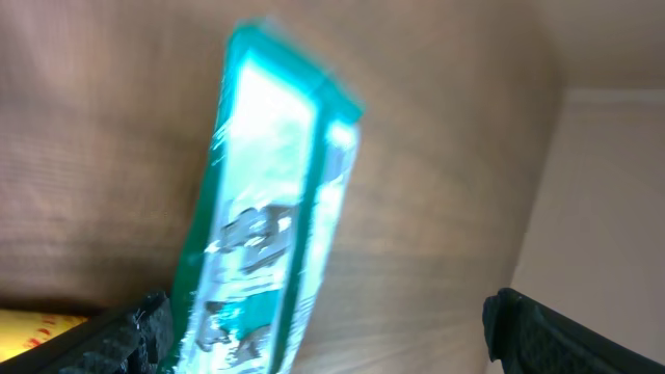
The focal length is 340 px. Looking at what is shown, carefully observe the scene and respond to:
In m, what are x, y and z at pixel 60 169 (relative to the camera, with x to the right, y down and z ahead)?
(-0.114, -0.007, 0.140)

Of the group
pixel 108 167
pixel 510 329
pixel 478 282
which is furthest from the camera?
pixel 478 282

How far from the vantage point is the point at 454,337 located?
0.55 m

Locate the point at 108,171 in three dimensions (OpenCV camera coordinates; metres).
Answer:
(-0.102, -0.007, 0.152)

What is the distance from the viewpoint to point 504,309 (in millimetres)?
91

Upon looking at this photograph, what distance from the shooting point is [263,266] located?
16.9cm

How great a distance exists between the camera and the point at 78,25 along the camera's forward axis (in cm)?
13.4

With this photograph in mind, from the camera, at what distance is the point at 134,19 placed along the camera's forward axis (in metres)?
0.15

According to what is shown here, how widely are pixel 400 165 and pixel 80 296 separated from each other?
10.16 inches

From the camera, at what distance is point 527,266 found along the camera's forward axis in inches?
27.56

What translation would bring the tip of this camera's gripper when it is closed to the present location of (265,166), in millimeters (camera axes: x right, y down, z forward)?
(-31, -44, 65)

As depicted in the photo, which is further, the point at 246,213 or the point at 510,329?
the point at 246,213

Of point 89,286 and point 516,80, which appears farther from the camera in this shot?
point 516,80

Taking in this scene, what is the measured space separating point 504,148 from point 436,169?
0.708 ft

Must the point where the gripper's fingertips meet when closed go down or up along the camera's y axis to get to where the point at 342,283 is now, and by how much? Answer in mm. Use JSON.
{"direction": "down", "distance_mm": 50}

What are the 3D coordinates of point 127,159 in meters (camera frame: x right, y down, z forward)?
(-0.096, -0.013, 0.157)

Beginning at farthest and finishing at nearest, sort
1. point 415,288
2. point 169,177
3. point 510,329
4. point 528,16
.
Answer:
1. point 528,16
2. point 415,288
3. point 169,177
4. point 510,329

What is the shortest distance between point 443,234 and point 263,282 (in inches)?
12.23

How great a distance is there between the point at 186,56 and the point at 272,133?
0.06m

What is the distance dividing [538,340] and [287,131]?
0.13m

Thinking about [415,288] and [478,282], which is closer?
[415,288]

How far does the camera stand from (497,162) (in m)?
0.52

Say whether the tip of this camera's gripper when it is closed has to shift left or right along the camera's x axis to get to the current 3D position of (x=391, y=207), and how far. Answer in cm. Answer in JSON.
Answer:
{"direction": "right", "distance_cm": 5.7}

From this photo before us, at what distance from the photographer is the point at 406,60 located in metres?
0.30

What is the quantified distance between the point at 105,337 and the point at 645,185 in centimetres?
81.6

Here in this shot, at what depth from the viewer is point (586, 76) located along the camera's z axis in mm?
664

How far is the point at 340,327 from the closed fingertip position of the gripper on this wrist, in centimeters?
23.5
